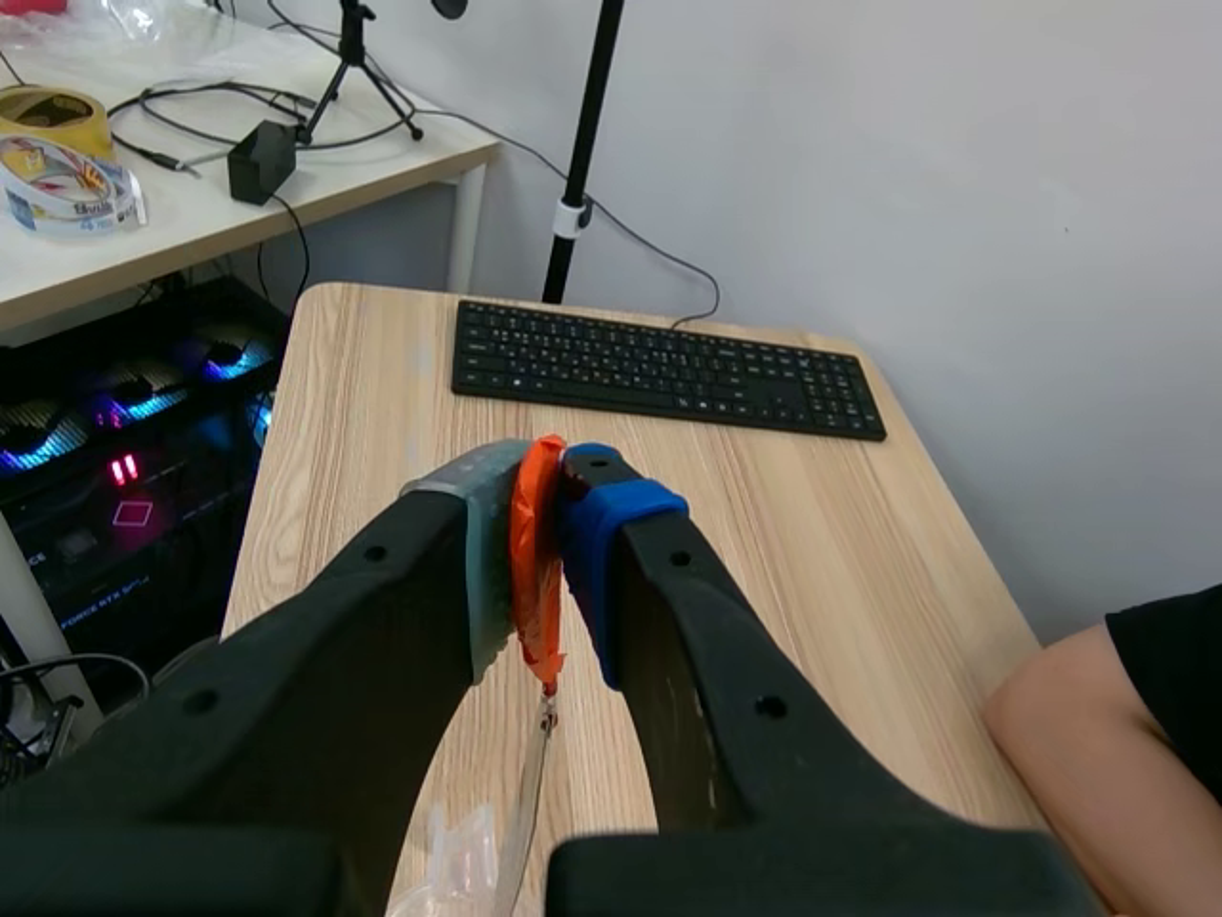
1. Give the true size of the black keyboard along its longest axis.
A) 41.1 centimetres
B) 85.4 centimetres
A
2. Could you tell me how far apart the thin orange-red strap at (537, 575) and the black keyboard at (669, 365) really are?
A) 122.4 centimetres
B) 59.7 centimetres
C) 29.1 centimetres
B
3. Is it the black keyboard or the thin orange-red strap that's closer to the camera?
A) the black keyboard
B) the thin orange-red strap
B
